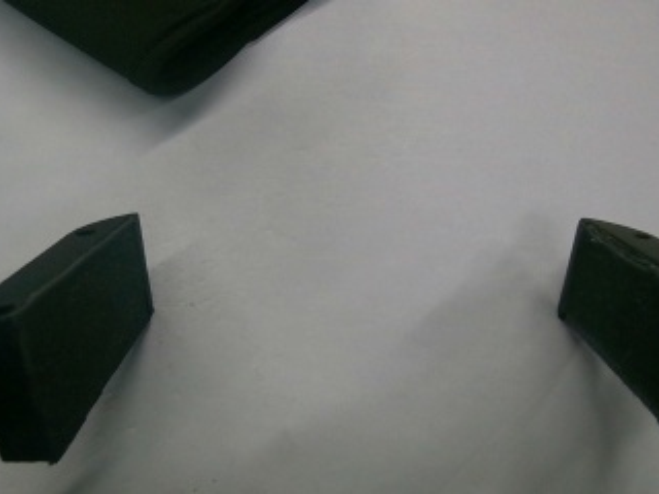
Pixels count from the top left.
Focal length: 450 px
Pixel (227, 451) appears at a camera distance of 3.4 inches.
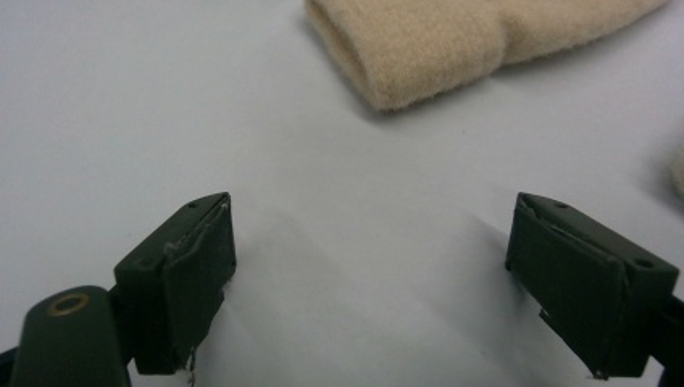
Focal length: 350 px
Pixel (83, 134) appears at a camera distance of 5.0 inches.
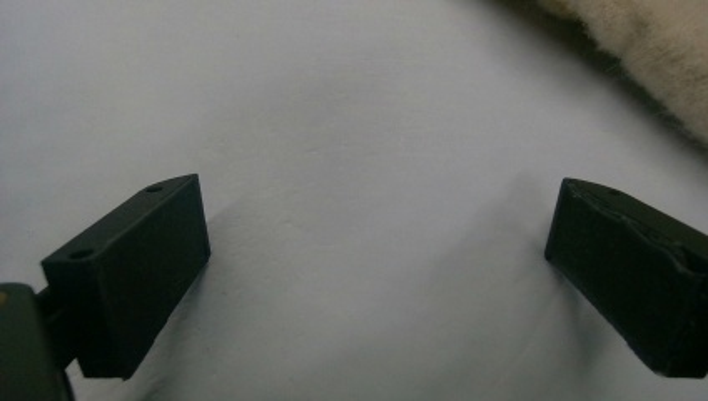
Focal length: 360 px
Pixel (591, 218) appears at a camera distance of 3.0 inches.
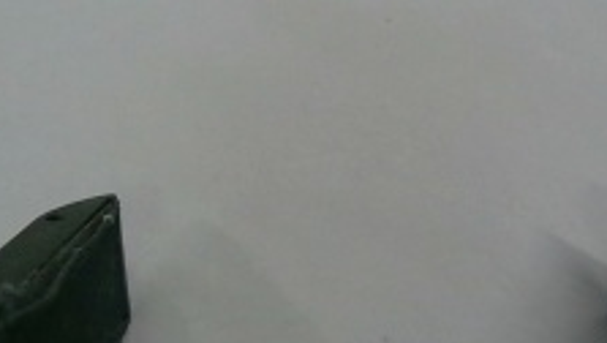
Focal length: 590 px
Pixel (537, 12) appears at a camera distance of 5.2 inches.
